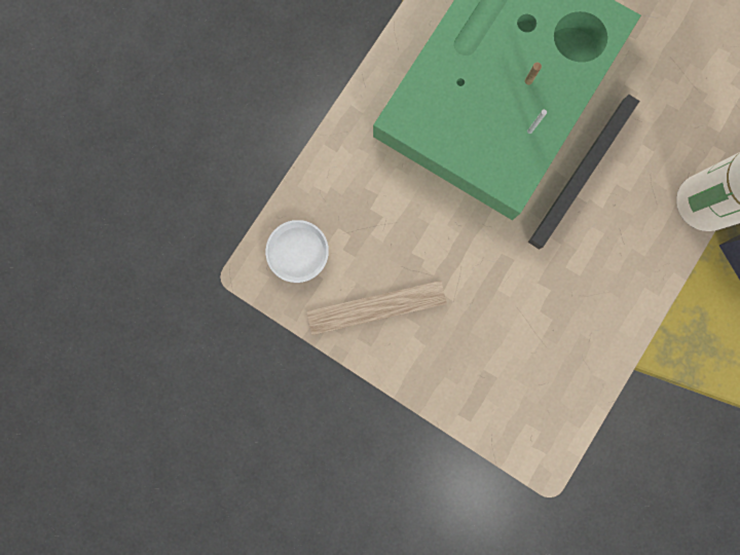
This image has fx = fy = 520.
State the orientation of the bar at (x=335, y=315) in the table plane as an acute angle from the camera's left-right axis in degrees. 13 degrees.
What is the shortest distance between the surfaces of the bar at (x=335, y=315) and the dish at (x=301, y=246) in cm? 3 centimetres.
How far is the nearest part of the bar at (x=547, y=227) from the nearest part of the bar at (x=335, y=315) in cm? 9 centimetres.
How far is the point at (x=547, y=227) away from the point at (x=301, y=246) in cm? 22 centimetres.
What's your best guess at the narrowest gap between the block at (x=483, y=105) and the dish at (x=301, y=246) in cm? 10 centimetres.
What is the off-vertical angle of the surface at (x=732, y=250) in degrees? 0 degrees.
